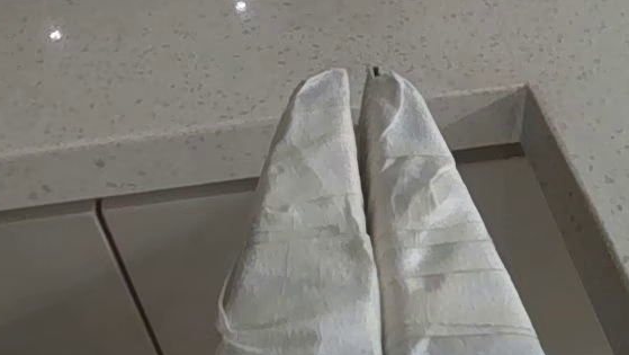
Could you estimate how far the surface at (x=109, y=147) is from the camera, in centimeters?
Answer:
32.7 cm
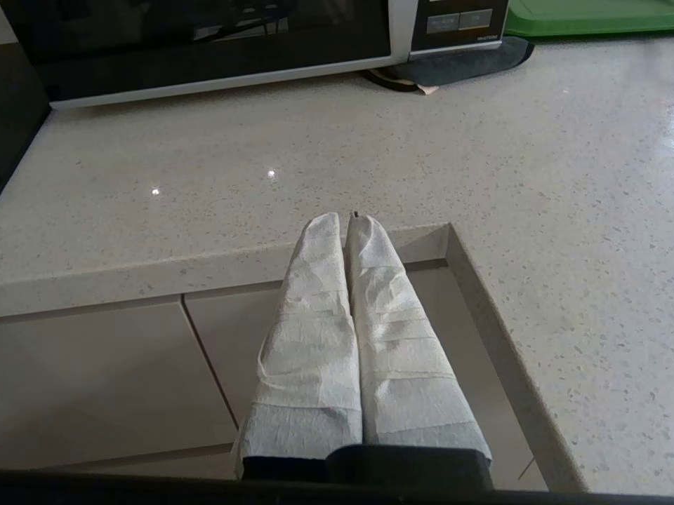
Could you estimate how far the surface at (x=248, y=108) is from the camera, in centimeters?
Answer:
48.7 cm
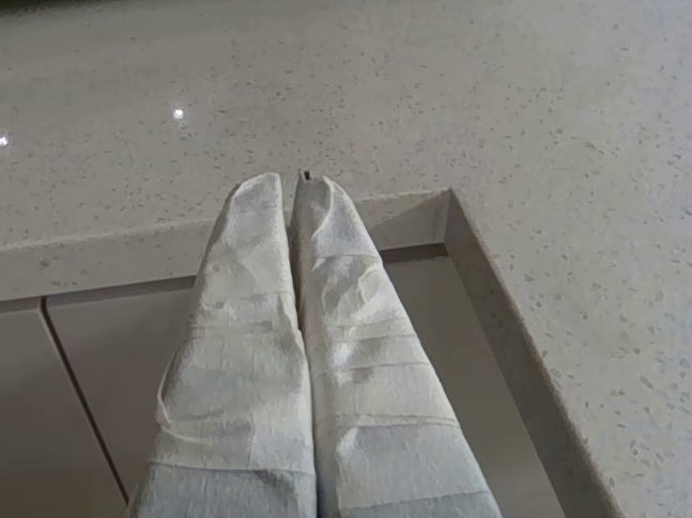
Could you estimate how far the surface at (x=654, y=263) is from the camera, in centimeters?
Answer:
31.9 cm
